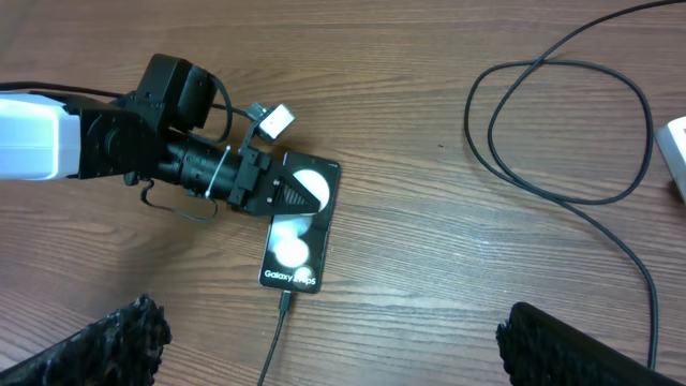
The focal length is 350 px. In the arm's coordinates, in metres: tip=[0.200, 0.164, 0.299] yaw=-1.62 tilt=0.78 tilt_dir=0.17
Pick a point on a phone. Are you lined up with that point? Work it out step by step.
Phone: pixel (292, 269)
Spot straight below the gripper: (399, 314)
Offset right in the image ≈ -0.124 m
Offset up in the image ≈ 0.049 m
Image right, in the arm's axes = (cos(yaw), sin(yaw)) = (cos(-1.62), sin(-1.62)) = (-0.049, -0.999)
Image up, in the arm's axes = (-sin(yaw), cos(yaw)) = (0.999, -0.049)
Move = offset right × image right + offset up × image up = -0.124 × (-0.049, -0.999) + 0.049 × (0.999, -0.049) = (0.055, 0.121) m
New position = tip + move = (0.200, 0.164) + (0.055, 0.121) = (0.255, 0.285) m
Length of the move = √(0.055² + 0.121²) = 0.133 m
Lined up (within 0.02 m)? 0.133 ≥ 0.02, so no
